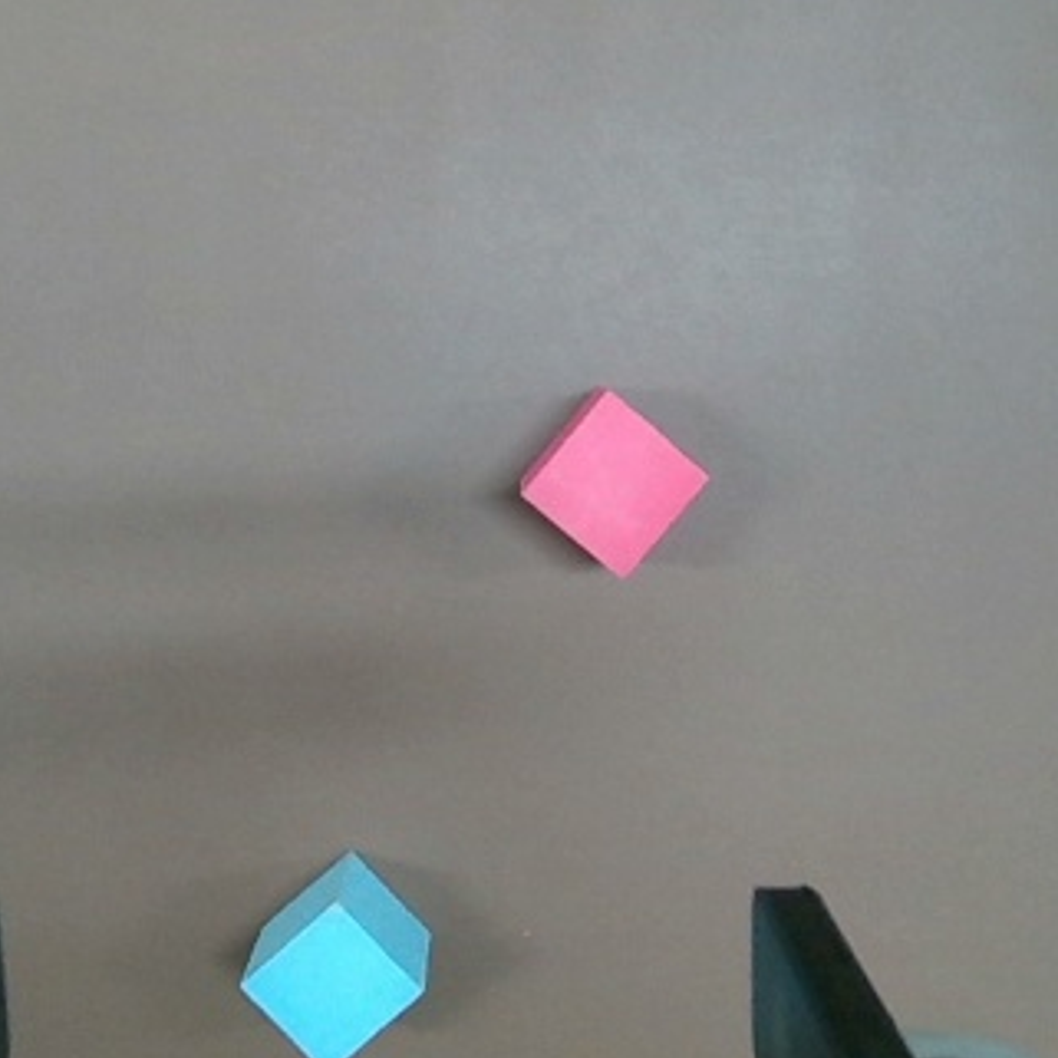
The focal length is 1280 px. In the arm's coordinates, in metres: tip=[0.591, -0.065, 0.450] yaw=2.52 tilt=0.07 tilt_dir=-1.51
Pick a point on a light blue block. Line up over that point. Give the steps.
Light blue block: pixel (337, 967)
Where the gripper would land: (475, 507)
Gap right in the image ~ -0.063 m
Gap up in the image ~ -0.200 m
Image right, in the arm's axes = (cos(yaw), sin(yaw)) = (cos(2.52), sin(2.52)) = (-0.813, 0.582)
Image up, in the arm's axes = (-sin(yaw), cos(yaw)) = (-0.582, -0.813)
Move = gap right * image right + gap up * image up = -0.063 * (-0.813, 0.582) + (-0.200) * (-0.582, -0.813) = (0.168, 0.126) m
Target = tip + move = (0.591, -0.065) + (0.168, 0.126) = (0.759, 0.061) m
Length of the move = sqrt(0.168**2 + 0.126**2) = 0.210 m
Already lined up (within 0.02 m)? 0.210 >= 0.02, so no
